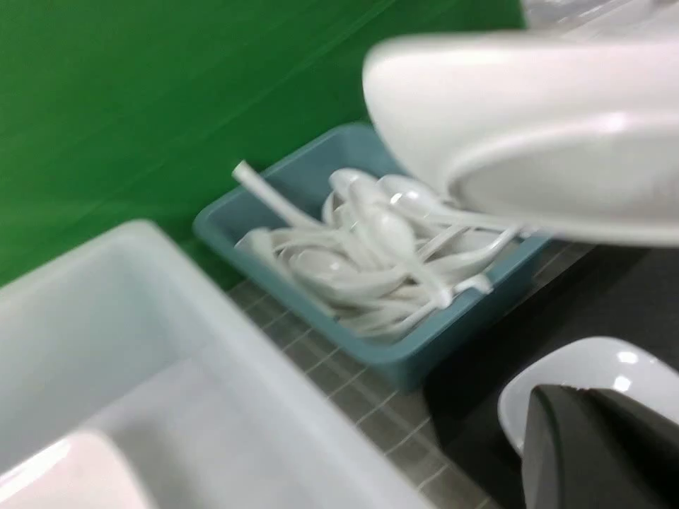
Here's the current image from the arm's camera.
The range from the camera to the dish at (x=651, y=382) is 456 millimeters.
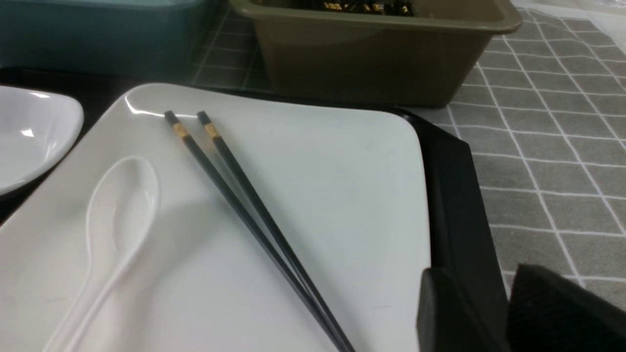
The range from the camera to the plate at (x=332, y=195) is 314 millimeters.
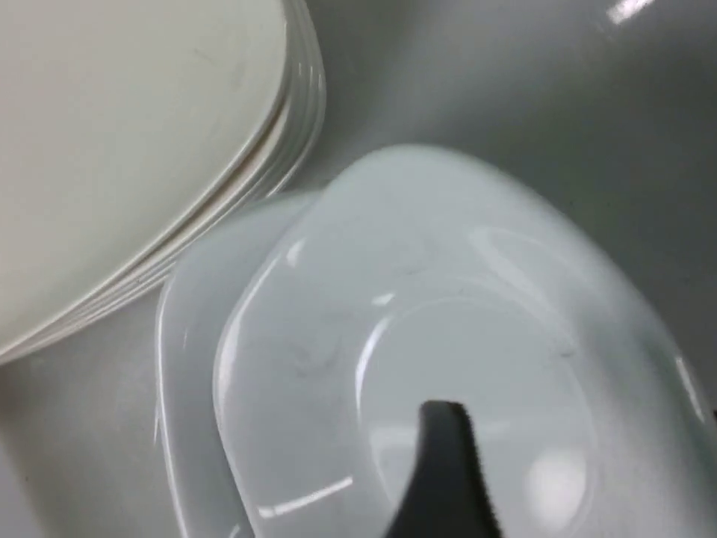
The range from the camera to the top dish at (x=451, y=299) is 168 millimeters.
